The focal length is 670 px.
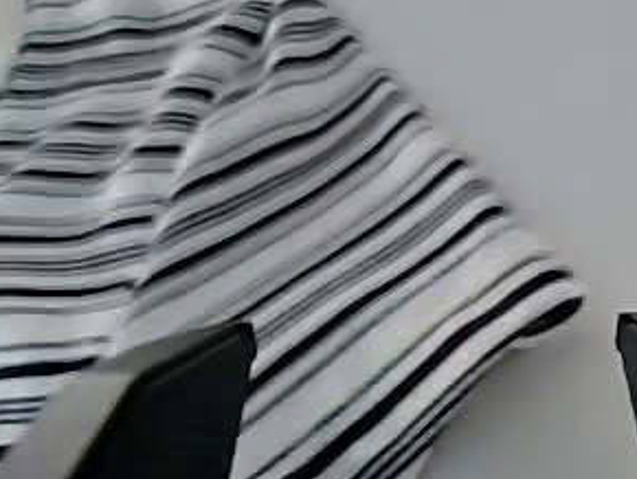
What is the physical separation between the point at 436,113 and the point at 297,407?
7.3 centimetres

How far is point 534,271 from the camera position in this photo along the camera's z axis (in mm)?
120

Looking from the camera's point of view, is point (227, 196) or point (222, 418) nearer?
point (222, 418)

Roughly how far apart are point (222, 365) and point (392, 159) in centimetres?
7.4

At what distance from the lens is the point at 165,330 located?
15.0 cm

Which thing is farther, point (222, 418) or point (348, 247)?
point (348, 247)

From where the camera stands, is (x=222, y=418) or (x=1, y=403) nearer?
(x=222, y=418)

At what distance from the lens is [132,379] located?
7.6cm

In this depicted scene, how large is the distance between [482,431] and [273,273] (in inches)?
2.28

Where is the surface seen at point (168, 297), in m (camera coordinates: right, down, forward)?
(-0.031, 0.013, 0.154)

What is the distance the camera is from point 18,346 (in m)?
0.166

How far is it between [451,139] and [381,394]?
60 millimetres

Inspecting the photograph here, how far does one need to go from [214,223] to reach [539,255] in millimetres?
75

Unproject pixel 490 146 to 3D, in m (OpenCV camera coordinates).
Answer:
(0.037, -0.021, 0.143)

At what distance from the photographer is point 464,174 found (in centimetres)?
14.2

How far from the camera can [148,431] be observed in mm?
73

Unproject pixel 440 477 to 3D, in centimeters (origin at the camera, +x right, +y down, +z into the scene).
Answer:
(2.1, 4.1, 11.3)

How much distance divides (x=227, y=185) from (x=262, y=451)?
0.063 meters

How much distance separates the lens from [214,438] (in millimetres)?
90

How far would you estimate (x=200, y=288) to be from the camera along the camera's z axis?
0.152 meters

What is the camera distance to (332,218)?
15.1 cm
